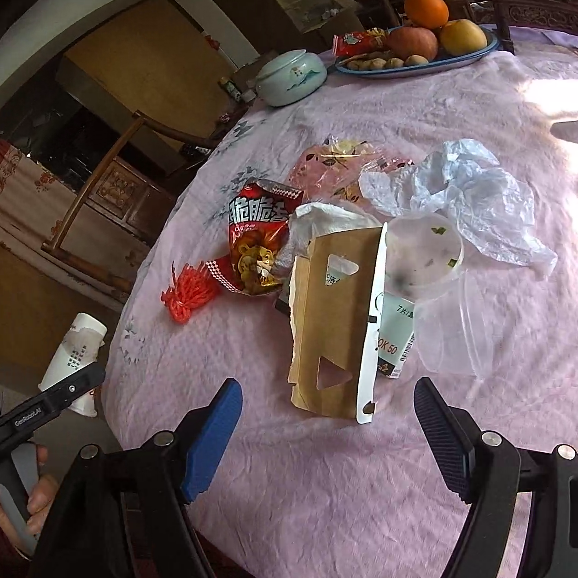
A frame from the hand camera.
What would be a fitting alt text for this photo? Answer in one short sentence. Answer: A two-jawed gripper faces a cluster of empty packaging and wrappers on a cloth-covered table.
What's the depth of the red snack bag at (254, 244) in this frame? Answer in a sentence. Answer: Looking through the camera, the red snack bag at (254, 244) is about 21.7 cm away.
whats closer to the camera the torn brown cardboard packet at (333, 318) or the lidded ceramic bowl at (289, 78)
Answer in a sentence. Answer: Of the two, the torn brown cardboard packet at (333, 318) and the lidded ceramic bowl at (289, 78), the one nearest the camera is the torn brown cardboard packet.
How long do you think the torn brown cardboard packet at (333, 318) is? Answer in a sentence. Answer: The true length of the torn brown cardboard packet at (333, 318), not its pixel size, is 12.0 cm.
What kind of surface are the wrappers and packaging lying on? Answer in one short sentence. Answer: They are lying on a table covered with a pale pink cloth.
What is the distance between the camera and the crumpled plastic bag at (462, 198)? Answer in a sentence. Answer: From the viewpoint of this photo, the crumpled plastic bag at (462, 198) is 17.4 cm away.
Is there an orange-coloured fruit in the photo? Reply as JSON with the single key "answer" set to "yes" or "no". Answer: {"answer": "yes"}
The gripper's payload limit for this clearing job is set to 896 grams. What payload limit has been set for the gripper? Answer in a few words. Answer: 896 grams
